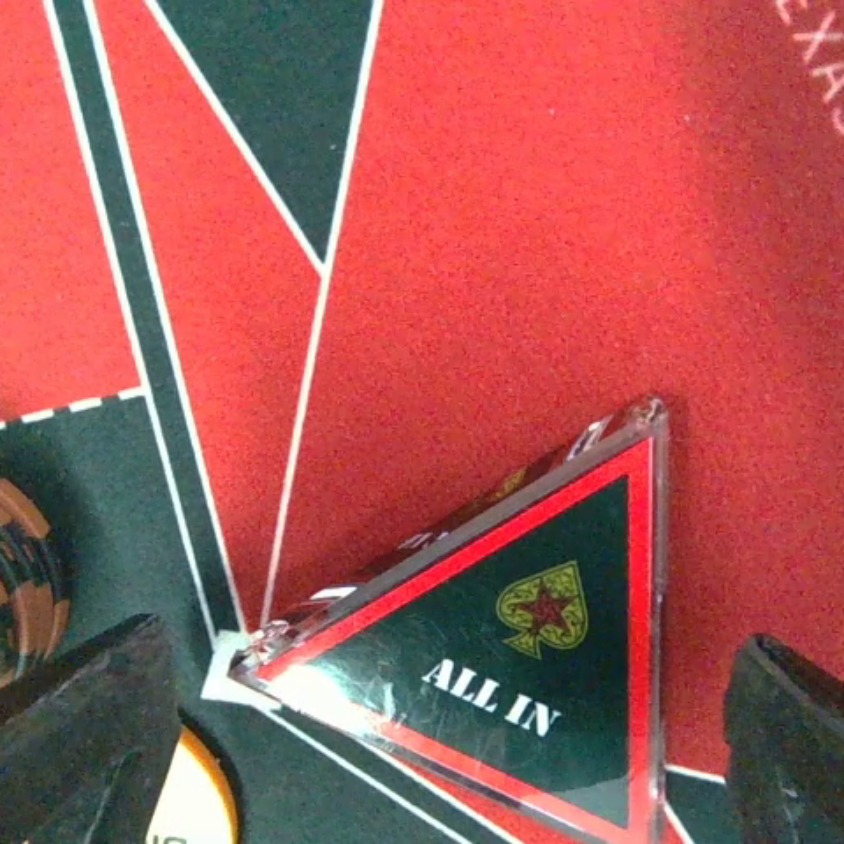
Question: Would you say the yellow disc near (x=196, y=809) is left or right of the gripper? Use a full sentence.
Answer: In the photo, the yellow disc near (x=196, y=809) is found to the left of the gripper.

Question: Wrist camera view: which way, up or down, to aim the gripper at the yellow disc near (x=196, y=809)? Use a full sentence.
Answer: From the wrist cam's viewpoint, getting the tool on the yellow disc near (x=196, y=809) means going down.

